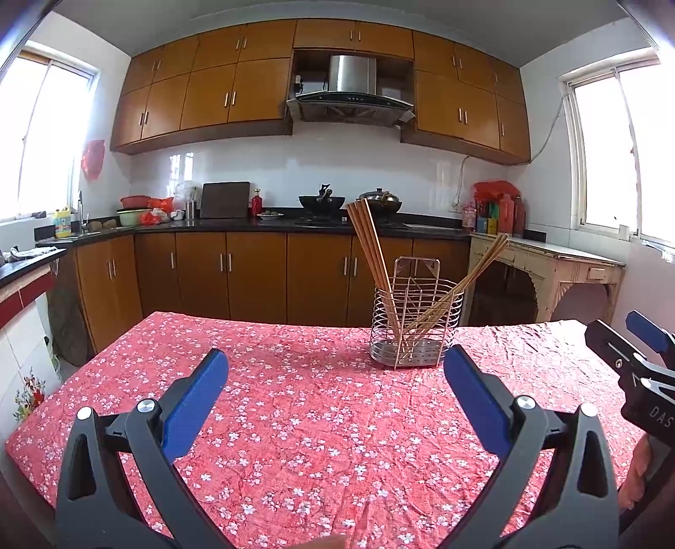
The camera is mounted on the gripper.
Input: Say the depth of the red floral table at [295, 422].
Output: 0.27 m
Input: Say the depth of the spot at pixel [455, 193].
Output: 1.99 m
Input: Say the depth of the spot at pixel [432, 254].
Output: 1.53 m
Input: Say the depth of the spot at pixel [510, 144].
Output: 1.55 m
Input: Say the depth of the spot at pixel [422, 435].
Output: 0.25 m
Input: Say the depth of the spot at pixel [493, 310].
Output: 1.21 m
